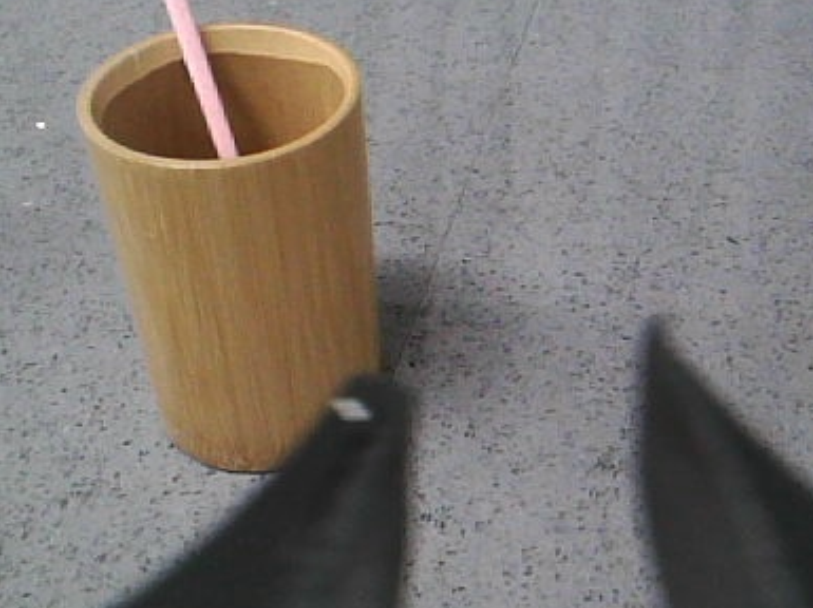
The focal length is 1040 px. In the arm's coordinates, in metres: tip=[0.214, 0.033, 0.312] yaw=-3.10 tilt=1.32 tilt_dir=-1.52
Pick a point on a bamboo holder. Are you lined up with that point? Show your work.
Bamboo holder: at (246, 254)
Where the gripper would land, going straight down: below the image
Gap right in the image: about -0.080 m
Gap up in the image: about 0.153 m
Image right, in the arm's axes = (cos(yaw), sin(yaw)) = (cos(-3.10), sin(-3.10)) = (-0.999, -0.042)
Image up, in the arm's axes = (-sin(yaw), cos(yaw)) = (0.042, -0.999)
Move = gap right * image right + gap up * image up = -0.080 * (-0.999, -0.042) + 0.153 * (0.042, -0.999) = (0.086, -0.149) m
New position = tip + move = (0.214, 0.033) + (0.086, -0.149) = (0.300, -0.116) m
Length of the move = sqrt(0.086^2 + (-0.149)^2) = 0.172 m
Lined up (within 0.02 m)? 0.172 >= 0.02, so no
